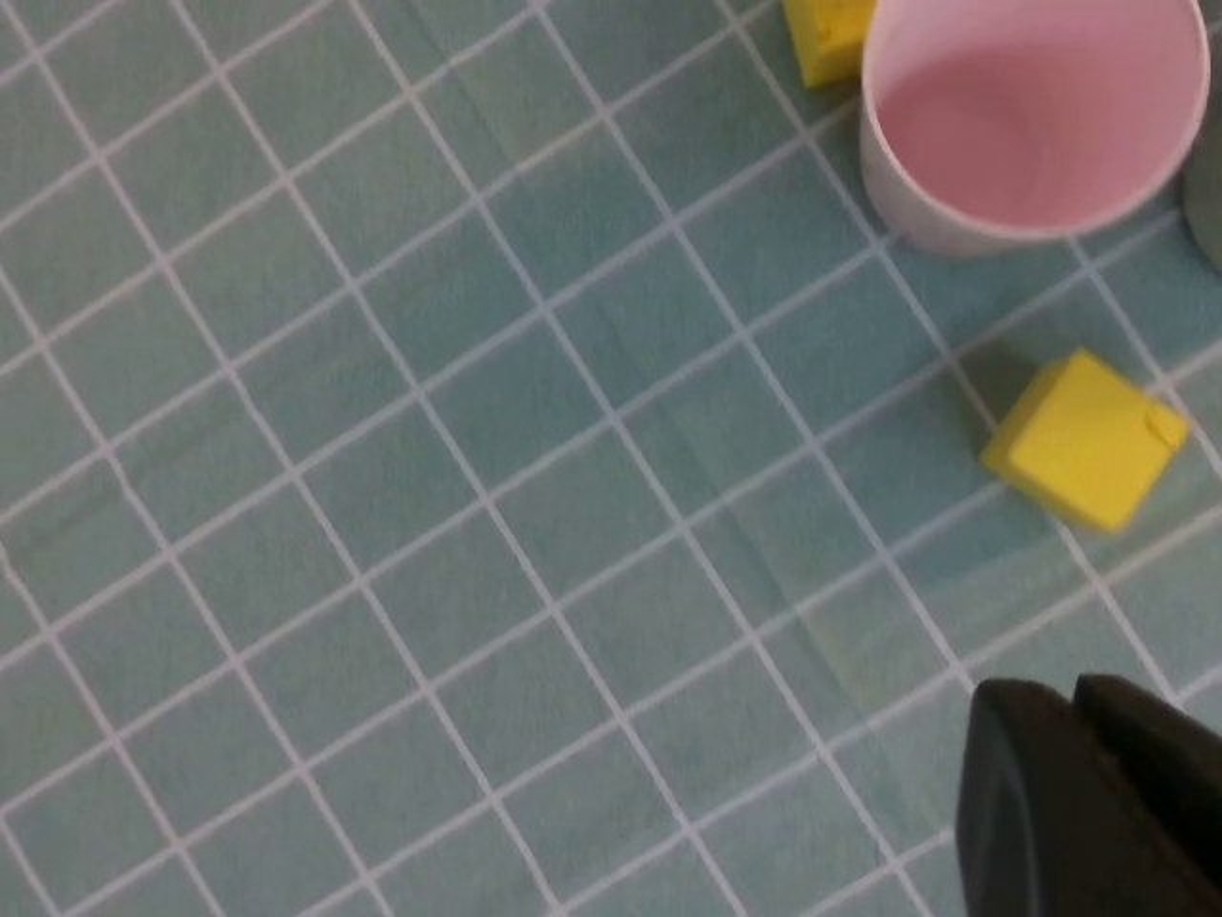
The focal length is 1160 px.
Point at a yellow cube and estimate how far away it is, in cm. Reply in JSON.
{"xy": [1085, 438], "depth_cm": 31.9}
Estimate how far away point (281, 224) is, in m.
0.387
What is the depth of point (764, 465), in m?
0.365
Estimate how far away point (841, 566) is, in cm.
36.2
